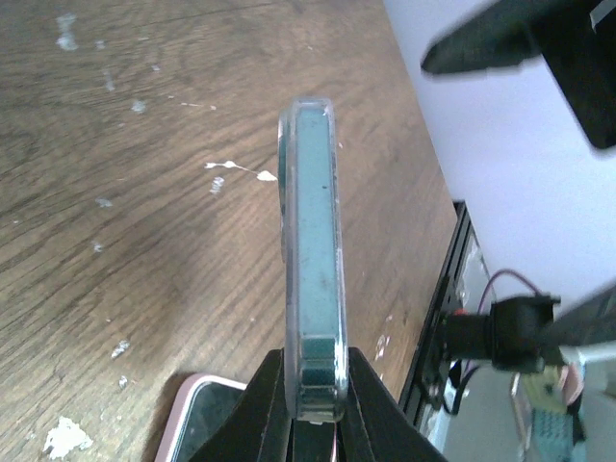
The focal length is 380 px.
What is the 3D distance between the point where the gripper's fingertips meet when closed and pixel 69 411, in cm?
14.1

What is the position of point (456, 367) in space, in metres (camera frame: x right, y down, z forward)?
(0.198, 0.182, 0.512)

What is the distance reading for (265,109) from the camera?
30.8cm

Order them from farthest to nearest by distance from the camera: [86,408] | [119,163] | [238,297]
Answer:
1. [238,297]
2. [119,163]
3. [86,408]

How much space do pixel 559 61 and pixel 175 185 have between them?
0.684ft

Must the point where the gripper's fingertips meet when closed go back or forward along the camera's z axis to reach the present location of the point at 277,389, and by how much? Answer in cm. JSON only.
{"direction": "back", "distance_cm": 2.5}

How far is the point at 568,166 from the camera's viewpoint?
620mm

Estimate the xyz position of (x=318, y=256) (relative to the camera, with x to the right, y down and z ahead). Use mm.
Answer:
(1, 4, 69)

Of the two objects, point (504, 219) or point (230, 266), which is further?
point (504, 219)

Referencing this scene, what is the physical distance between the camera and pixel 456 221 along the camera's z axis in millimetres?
681

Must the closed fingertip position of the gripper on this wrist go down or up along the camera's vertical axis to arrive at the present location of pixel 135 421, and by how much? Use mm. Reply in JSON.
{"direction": "down", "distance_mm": 61}

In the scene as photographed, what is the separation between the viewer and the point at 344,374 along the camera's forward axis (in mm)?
63

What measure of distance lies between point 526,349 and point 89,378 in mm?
427

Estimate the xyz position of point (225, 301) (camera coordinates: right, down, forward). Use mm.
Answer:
(-57, 44, 248)

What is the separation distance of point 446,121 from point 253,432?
2.276 feet

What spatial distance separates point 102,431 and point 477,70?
0.23m

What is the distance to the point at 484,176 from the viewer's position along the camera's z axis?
2.266 ft

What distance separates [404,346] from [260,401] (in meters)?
0.41

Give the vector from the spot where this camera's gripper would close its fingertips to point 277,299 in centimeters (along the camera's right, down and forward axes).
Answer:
(-2.7, 1.5, 19.2)

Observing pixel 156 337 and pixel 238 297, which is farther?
pixel 238 297

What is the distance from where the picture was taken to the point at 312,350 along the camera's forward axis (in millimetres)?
62

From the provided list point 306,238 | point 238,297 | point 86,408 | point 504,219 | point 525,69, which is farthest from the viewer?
point 504,219

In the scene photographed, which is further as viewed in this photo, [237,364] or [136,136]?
[237,364]

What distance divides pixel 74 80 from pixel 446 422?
550mm

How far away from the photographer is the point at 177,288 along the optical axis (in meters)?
0.22

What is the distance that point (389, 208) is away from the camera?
1.528ft

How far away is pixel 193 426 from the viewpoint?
20.3 cm
